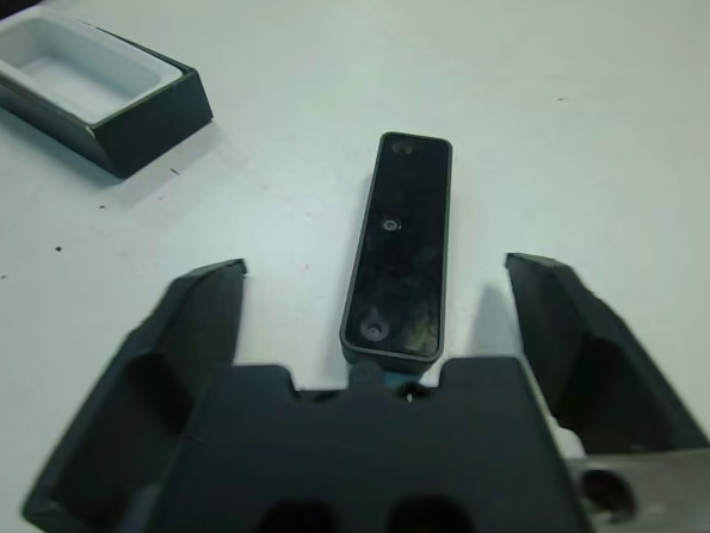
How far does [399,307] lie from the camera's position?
0.096m

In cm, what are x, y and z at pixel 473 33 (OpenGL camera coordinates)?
(7.0, 13.7, -21.0)

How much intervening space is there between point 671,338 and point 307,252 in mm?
124

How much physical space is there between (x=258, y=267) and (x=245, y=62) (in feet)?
0.418

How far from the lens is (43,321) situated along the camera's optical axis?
11.1 cm

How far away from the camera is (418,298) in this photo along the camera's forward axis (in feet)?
0.318

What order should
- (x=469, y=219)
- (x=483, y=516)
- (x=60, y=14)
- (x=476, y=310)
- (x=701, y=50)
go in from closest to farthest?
(x=483, y=516) < (x=476, y=310) < (x=469, y=219) < (x=60, y=14) < (x=701, y=50)

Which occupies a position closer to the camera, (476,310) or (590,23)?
(476,310)

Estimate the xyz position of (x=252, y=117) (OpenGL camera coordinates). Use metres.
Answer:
(-0.046, 0.067, -0.166)

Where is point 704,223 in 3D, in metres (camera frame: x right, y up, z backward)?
(0.141, 0.018, -0.133)

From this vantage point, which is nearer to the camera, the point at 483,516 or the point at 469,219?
the point at 483,516

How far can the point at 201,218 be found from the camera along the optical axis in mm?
134

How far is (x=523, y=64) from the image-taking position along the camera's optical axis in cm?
19.3

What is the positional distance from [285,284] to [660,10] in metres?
0.326

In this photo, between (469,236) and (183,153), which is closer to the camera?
(469,236)

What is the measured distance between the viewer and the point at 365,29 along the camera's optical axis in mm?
211

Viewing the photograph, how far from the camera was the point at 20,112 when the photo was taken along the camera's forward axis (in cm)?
15.7

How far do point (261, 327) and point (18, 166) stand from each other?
12.7cm

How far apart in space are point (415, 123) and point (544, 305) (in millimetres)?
109

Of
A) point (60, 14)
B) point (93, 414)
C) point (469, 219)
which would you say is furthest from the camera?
point (60, 14)

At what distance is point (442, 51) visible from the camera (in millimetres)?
199

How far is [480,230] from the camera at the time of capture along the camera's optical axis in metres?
0.131

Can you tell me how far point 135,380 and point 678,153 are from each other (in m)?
0.223
